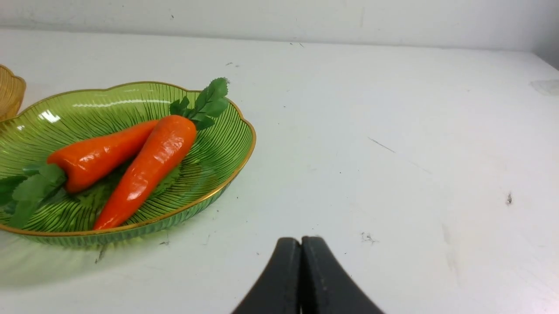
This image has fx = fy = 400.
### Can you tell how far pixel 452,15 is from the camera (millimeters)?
around 704 mm

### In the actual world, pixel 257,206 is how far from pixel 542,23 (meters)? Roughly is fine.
around 0.67 m

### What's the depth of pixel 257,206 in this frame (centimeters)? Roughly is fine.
around 35 cm

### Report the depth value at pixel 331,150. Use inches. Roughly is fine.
around 17 in

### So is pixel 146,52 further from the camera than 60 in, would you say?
nope

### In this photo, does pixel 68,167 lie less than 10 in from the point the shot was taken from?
nope

